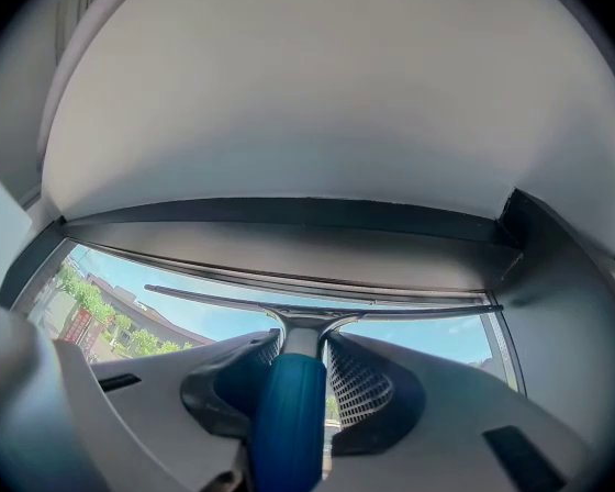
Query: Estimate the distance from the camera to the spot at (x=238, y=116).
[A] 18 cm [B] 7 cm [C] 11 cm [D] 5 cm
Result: C
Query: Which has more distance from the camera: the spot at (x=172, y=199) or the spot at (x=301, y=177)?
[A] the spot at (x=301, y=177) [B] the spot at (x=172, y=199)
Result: B
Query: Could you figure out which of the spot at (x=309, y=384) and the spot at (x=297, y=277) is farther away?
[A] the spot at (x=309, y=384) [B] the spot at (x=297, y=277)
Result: B
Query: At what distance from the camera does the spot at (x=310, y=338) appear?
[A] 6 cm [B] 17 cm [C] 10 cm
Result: C
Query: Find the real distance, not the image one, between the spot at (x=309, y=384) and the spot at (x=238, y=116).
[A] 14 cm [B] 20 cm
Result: B
